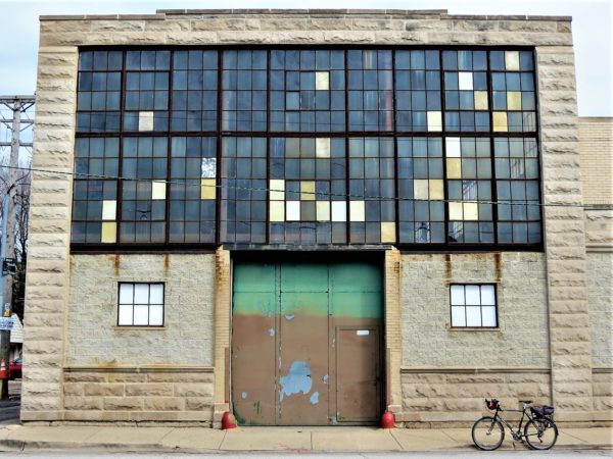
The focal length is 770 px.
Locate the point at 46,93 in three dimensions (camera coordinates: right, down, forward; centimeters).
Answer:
(-612, -321, 1822)

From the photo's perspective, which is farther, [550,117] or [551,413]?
[550,117]

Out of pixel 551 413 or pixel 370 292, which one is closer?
pixel 551 413

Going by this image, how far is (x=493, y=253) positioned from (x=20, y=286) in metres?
37.7

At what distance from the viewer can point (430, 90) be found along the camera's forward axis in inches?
723

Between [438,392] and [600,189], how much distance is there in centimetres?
627

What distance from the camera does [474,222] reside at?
58.9ft

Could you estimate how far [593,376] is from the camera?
17.5m

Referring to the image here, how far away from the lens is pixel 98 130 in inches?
722

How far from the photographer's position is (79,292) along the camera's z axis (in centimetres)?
1775

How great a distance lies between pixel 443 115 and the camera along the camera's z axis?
18281 millimetres

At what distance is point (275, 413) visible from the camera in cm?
1761

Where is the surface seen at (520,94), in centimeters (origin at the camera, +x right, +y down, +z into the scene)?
(510, -322, 1844)

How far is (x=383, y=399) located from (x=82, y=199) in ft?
27.4

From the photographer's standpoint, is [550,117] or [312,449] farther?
[550,117]

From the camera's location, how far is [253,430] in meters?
17.0

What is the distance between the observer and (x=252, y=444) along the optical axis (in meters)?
15.5

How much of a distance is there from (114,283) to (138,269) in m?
0.62

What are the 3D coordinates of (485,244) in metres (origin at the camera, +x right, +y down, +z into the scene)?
(4.14, 0.34, 17.86)

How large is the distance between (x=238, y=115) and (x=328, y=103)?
2148mm

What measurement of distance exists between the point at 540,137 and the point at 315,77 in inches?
216
